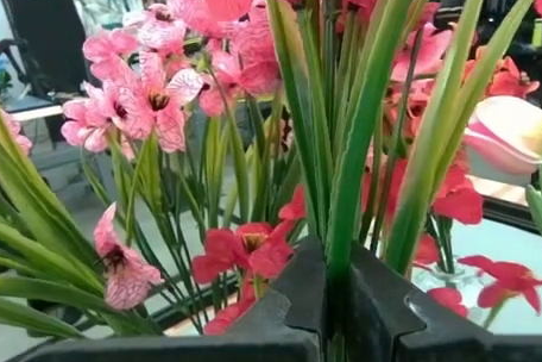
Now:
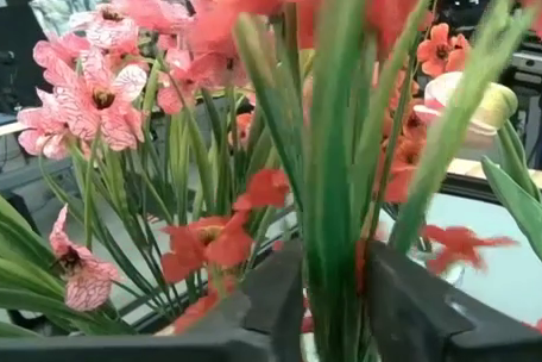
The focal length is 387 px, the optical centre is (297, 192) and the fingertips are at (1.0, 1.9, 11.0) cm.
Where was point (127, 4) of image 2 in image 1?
[181, 6]
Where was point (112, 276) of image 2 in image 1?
[152, 279]
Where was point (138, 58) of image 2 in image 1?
[182, 59]
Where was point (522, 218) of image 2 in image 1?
out of view
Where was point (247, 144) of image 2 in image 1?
[288, 154]
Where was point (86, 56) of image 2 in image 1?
[145, 58]
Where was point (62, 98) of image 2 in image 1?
[124, 97]
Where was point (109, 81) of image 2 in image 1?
[164, 83]
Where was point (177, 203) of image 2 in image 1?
[210, 204]
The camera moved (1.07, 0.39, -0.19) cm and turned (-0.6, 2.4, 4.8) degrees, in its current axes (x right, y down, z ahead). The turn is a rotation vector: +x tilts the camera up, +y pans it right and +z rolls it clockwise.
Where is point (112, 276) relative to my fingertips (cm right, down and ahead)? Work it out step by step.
In image 1: (152, 279)
Lens distortion: small
Corrected for the turn = (152, 279) rotated by (0.6, -2.4, -4.8) degrees = (141, 289)
Disparity in x = 141 - 112 = 29 px
Pixels from centre = 141 - 297 = -156 px
Depth = (focal length × move right - pixels from centre × move ahead) / disparity = (387 × 1.07 - (-156) × (-0.19)) / 29 = (414.09 - 29.64) / 29 = 384.45 / 29 = 13.3 cm
Right of the camera = (x - centre x) × depth / focal length = (112 - 297) × 13.3 / 387 = -6.4 cm
Down from the camera = (y - centre y) × depth / focal length = (276 - 192) × 13.3 / 387 = 2.9 cm
From the fingertips = (right, down, depth) - fingertips = (-6.4, 2.9, 13.3) - (1.0, 1.9, 11.0) = (-7.4, 1.0, 2.3) cm
Between the fingers? no
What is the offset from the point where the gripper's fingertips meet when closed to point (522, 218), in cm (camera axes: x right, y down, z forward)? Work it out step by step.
In image 1: out of view, so can't triangulate
Depth ≈ 19.1 cm
Right of the camera = (x - centre x) × depth / focal length = (522 - 297) × 19.1 / 387 = 11.1 cm
Down from the camera = (y - centre y) × depth / focal length = (218 - 192) × 19.1 / 387 = 1.3 cm
From the fingertips = (right, down, depth) - fingertips = (11.1, 1.3, 19.1) - (1.0, 1.9, 11.0) = (10.1, -0.6, 8.1) cm
Between the fingers? no
